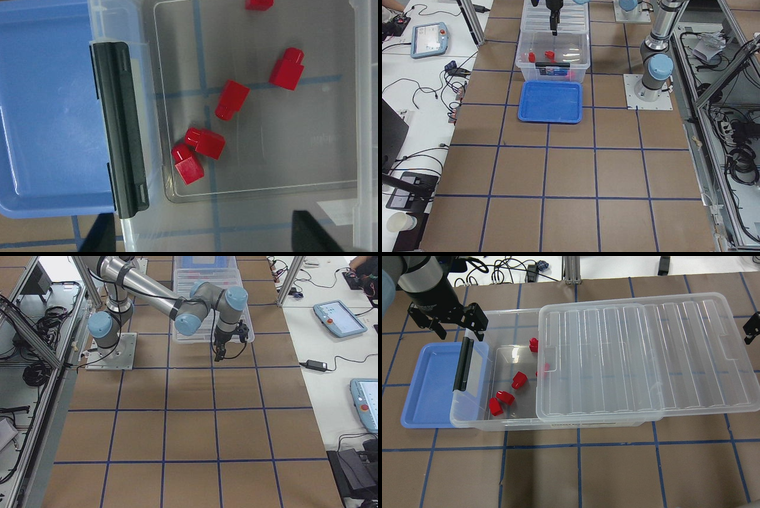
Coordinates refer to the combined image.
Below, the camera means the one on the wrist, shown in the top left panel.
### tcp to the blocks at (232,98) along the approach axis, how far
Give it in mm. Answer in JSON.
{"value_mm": 258}

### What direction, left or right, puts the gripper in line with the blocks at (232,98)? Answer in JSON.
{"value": "right"}

